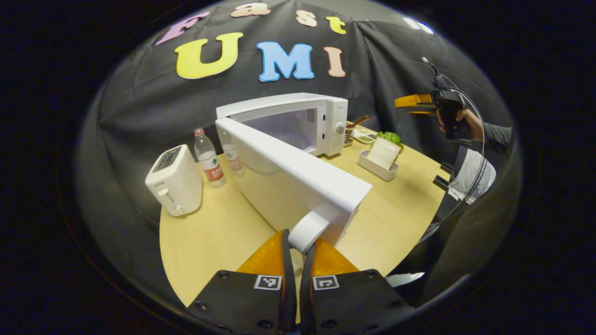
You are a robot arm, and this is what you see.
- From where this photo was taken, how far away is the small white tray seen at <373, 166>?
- about 52.5 centimeters
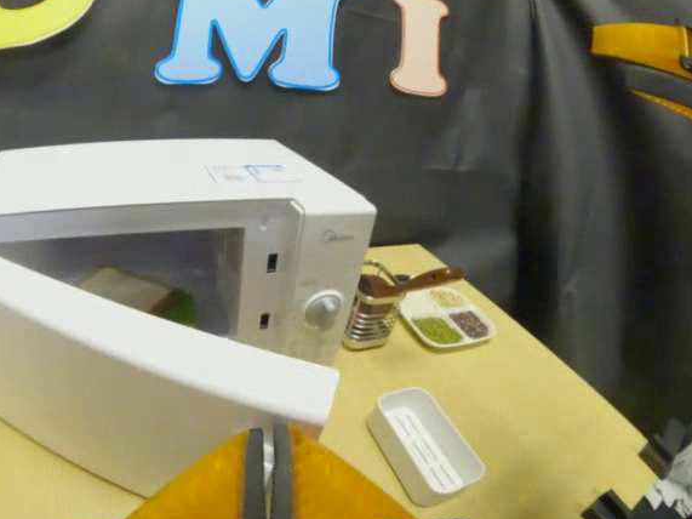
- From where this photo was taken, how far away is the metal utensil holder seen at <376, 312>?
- about 54.5 centimeters
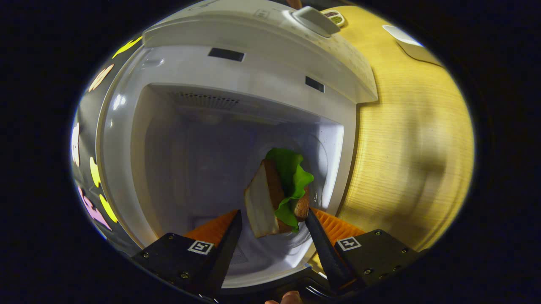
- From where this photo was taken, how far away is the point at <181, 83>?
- about 4.8 centimeters
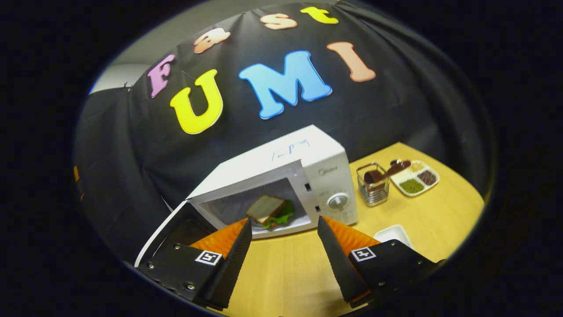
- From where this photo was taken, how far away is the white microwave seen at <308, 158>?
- about 24.4 centimeters
